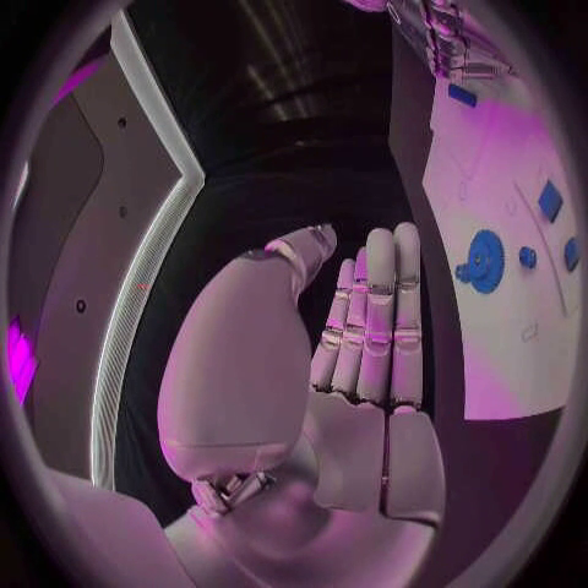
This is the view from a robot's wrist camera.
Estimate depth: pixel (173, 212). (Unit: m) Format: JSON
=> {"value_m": 1.335}
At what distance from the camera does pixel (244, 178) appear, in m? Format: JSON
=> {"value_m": 1.205}
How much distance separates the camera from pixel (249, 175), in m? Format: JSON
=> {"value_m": 1.190}
